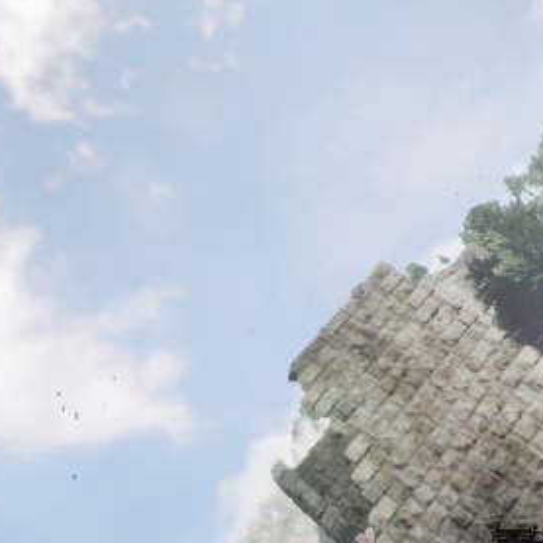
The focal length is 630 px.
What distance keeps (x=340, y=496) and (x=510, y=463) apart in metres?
7.12

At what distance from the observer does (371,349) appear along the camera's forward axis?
17.0 metres

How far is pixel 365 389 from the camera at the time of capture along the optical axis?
16482mm

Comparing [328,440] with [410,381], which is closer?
[410,381]

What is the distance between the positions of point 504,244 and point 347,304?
38133mm

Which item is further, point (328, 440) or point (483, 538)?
point (328, 440)

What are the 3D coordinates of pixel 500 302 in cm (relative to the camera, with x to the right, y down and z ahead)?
(1827, 198, 5278)

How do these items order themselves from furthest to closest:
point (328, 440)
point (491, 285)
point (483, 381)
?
point (491, 285) → point (328, 440) → point (483, 381)

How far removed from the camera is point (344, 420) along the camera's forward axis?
1619 centimetres

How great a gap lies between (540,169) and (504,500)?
72957 mm

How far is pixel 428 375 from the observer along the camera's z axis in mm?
16337

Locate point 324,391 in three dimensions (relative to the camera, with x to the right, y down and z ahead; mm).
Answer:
(1296, 2856, 16615)

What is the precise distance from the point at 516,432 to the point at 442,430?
62.7 inches

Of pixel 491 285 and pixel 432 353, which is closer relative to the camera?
pixel 432 353

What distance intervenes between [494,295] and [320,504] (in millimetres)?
38208

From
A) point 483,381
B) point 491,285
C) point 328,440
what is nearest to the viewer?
point 483,381

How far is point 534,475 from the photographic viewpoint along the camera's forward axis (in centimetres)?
1477

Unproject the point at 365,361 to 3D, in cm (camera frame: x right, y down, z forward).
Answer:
(237, 215, 1685)

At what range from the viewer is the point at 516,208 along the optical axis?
50.4m

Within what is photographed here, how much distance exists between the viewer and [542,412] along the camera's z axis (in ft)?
50.5

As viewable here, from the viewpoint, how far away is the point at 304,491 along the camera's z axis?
63.9 feet

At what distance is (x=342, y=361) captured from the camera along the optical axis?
16979mm

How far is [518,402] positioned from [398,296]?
380 centimetres
